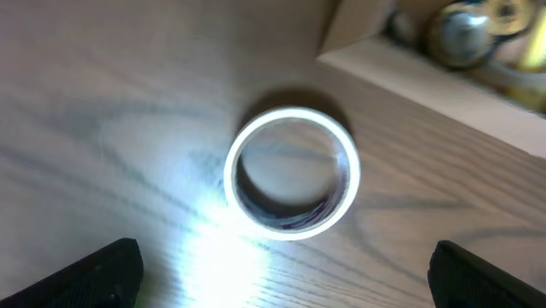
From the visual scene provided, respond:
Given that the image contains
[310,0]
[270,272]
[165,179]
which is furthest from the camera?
[270,272]

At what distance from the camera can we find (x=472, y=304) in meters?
0.075

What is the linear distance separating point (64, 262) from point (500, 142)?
1.123ft

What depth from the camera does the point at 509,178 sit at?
0.242 m

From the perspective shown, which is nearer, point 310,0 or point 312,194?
point 310,0

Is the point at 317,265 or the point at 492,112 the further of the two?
the point at 317,265

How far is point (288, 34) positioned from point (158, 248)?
7.16 inches

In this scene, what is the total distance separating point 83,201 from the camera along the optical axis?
22.7 cm

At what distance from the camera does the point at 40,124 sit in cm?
21.4

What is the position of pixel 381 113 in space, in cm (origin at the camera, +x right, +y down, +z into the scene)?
(7.9, -3.0, 22.5)

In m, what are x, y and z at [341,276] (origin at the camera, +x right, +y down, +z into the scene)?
(0.056, 0.099, 0.253)

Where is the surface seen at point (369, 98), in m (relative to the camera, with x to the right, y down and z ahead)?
(0.070, -0.040, 0.222)

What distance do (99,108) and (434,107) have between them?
0.760 ft

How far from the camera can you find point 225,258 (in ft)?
0.799

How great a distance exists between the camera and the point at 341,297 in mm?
258

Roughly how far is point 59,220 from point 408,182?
259 mm

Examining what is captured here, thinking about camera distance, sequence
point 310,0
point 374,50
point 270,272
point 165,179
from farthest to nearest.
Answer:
1. point 270,272
2. point 165,179
3. point 310,0
4. point 374,50

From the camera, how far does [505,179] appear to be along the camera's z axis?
242 mm

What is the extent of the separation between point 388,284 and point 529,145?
14.7cm

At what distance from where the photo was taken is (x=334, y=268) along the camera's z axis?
0.824 ft

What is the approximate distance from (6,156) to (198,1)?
168 millimetres

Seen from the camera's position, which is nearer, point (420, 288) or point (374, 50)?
point (374, 50)

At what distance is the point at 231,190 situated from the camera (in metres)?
0.206
